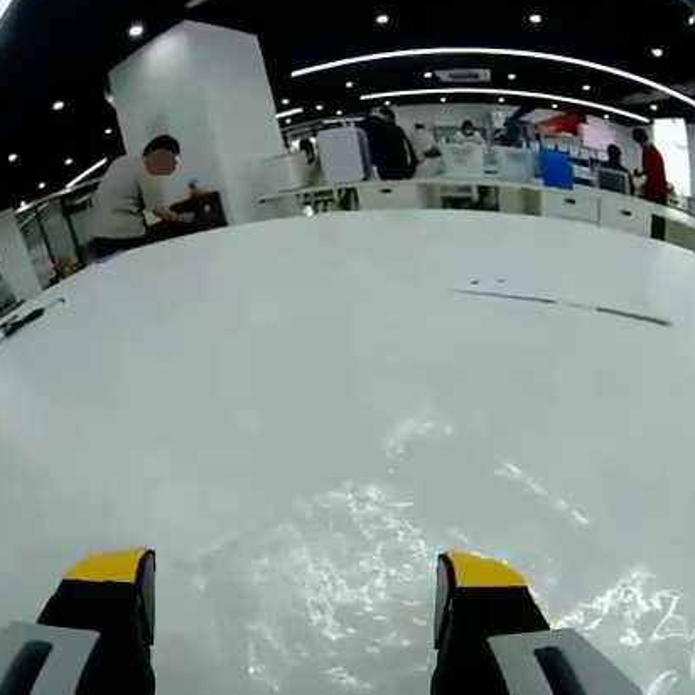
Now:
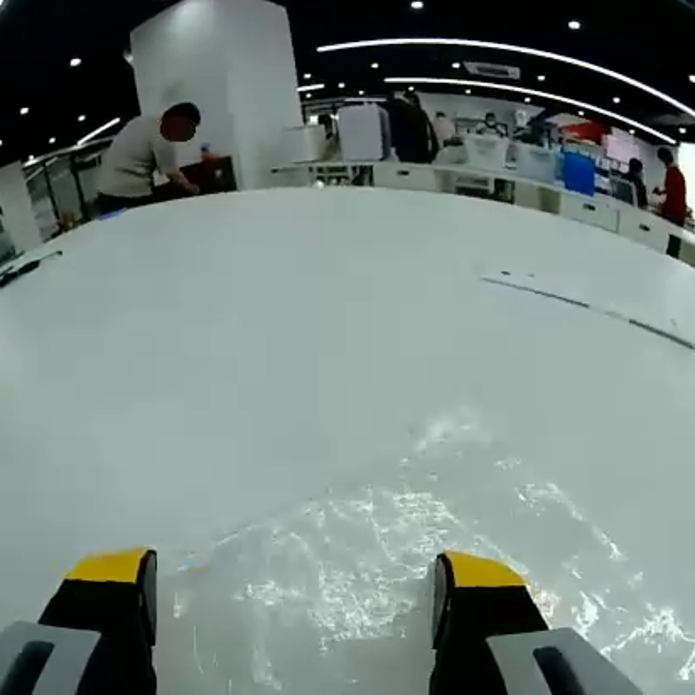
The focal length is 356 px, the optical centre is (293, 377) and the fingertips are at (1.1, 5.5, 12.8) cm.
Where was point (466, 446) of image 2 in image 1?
[446, 449]
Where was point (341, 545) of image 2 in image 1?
[335, 549]
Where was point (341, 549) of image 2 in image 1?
[335, 553]
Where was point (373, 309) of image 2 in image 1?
[356, 331]
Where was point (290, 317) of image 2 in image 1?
[281, 345]
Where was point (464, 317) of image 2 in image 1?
[442, 329]
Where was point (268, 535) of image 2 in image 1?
[262, 543]
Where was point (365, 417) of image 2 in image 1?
[352, 433]
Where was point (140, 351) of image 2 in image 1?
[148, 386]
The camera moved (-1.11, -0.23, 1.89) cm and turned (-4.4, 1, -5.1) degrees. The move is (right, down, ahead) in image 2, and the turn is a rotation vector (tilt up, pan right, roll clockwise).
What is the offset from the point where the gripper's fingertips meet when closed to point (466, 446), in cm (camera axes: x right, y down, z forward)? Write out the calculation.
Match in image 1: (446, 449)
Lens distortion: too large to triangulate
Depth ≈ 16.7 cm
Right of the camera ≈ 9.0 cm
Down from the camera ≈ 3.5 cm
From the fingertips = (right, down, depth) - fingertips = (9.0, 3.5, 16.7) - (1.1, 5.5, 12.8) = (7.9, -2.0, 3.9) cm
Between the fingers? no
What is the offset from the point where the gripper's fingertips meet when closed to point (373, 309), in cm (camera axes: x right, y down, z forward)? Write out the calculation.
Match in image 1: (356, 331)
Lens distortion: small
Corrected for the turn = (356, 331) rotated by (4.4, -1, 5.1) degrees = (355, 309)
Parallax in x = 355 - 373 = -18 px
Pixels from centre = 355 - 293 = 62 px
Depth = (focal length * move right - pixels from centre * move ahead) / parallax = (356 * (-1.11) - 62 * 1.89) / (-18) = (-395.16 - 117.18) / (-18) = -512.34 / (-18) = 28.5 cm
Right of the camera ≈ 6.6 cm
Down from the camera ≈ -5.6 cm
From the fingertips = (right, down, depth) - fingertips = (6.6, -5.6, 28.5) - (1.1, 5.5, 12.8) = (5.5, -11.1, 15.7) cm
Between the fingers? no
